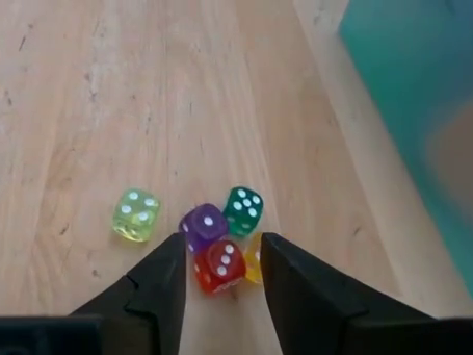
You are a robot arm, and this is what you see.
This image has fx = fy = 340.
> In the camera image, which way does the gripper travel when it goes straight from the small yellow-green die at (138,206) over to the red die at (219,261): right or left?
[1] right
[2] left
1
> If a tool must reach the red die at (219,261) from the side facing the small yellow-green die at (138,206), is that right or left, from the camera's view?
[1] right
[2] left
2
